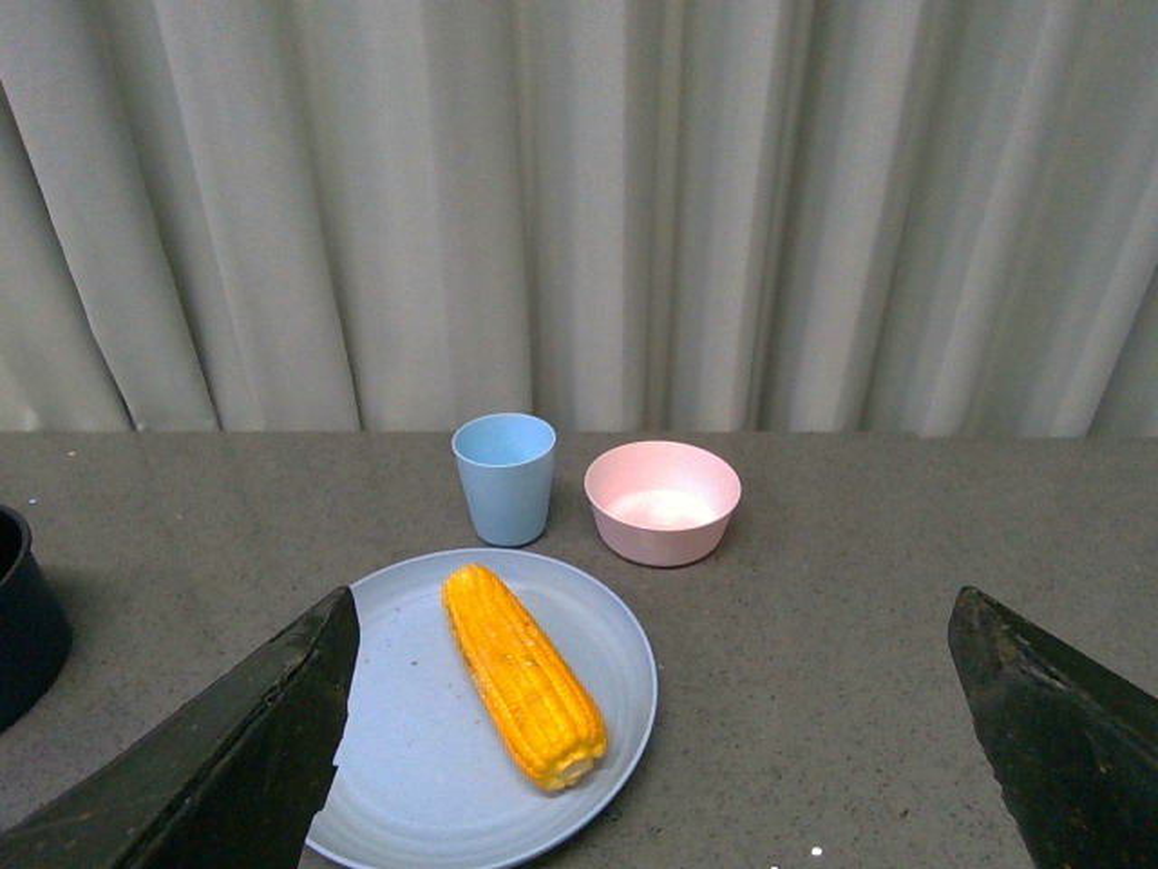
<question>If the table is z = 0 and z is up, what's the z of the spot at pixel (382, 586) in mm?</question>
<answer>Its height is 25 mm.</answer>
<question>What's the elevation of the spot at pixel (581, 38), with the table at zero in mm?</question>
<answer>It's 346 mm up.</answer>
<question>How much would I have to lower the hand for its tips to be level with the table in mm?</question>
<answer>The tips are 280 mm up.</answer>
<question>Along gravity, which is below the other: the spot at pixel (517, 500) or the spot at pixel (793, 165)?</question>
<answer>The spot at pixel (517, 500) is lower.</answer>
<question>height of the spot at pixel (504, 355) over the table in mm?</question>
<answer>It's 83 mm up.</answer>
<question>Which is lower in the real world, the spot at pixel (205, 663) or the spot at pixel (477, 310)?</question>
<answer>The spot at pixel (205, 663) is lower.</answer>
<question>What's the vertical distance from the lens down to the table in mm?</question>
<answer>It's 350 mm up.</answer>
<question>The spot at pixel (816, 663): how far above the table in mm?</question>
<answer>Its height is 0 mm.</answer>
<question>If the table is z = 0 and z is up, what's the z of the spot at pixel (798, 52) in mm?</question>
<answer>Its height is 336 mm.</answer>
